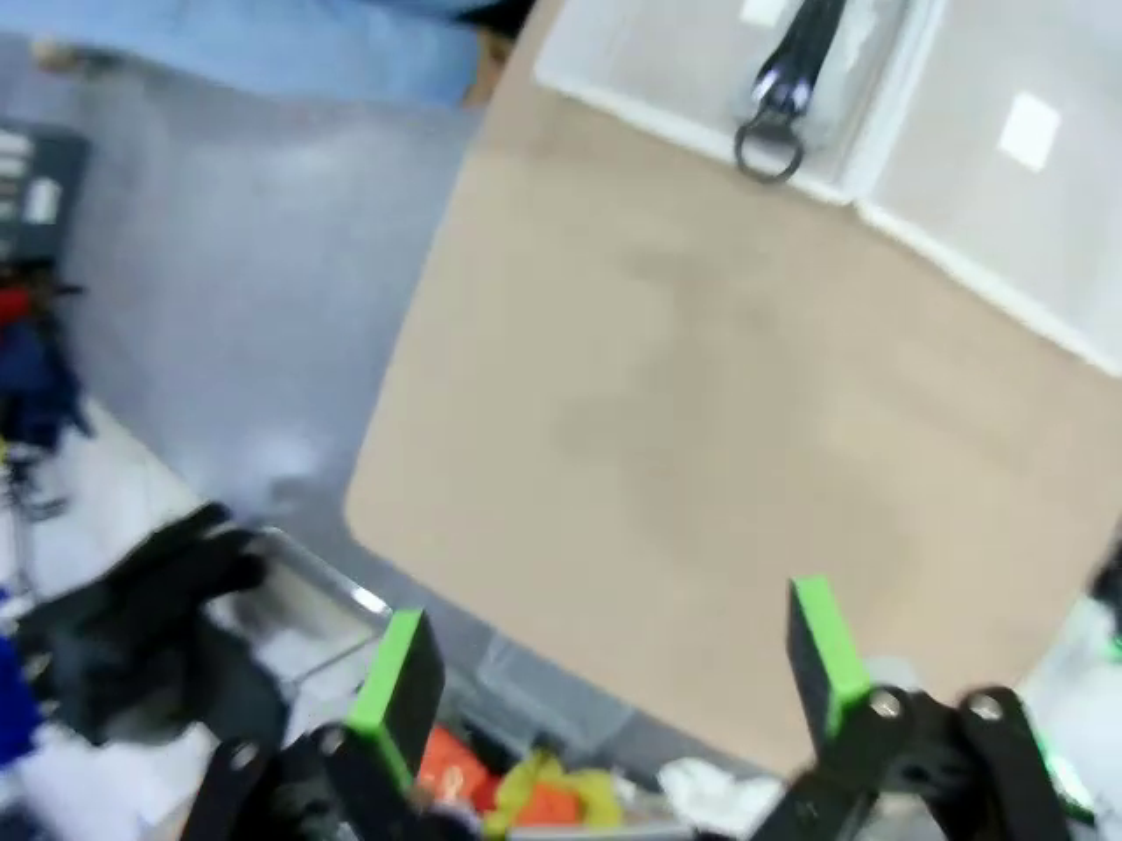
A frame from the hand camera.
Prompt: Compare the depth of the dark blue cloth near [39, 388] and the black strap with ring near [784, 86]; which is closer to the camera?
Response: black strap with ring

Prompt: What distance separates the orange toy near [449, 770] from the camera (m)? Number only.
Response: 1.455

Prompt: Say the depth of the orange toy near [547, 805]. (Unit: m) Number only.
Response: 1.378

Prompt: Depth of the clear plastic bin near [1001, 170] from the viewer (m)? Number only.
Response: 0.347

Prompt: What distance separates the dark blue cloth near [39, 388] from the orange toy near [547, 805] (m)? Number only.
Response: 2.239

